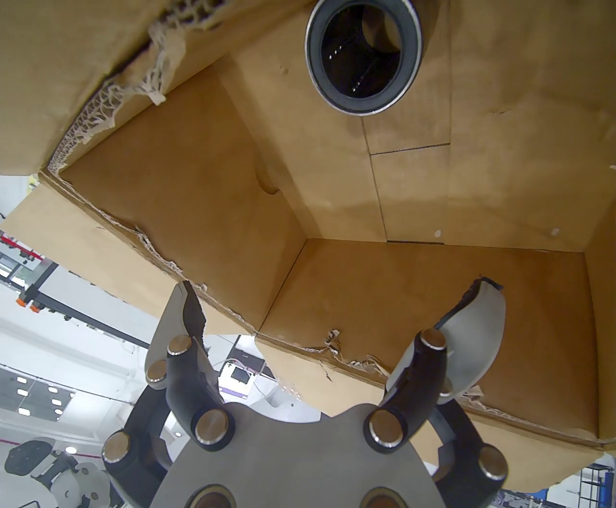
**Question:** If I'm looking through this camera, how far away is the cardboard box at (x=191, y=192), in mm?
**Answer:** About 189 mm

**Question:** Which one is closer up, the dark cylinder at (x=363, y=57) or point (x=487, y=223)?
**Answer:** The dark cylinder at (x=363, y=57)

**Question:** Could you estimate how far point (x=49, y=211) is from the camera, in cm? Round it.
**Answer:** About 15 cm

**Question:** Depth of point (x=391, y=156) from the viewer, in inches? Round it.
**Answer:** About 8 in

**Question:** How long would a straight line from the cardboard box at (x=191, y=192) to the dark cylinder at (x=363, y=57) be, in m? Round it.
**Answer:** About 0.16 m

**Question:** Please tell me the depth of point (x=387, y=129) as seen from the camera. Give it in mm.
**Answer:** About 175 mm

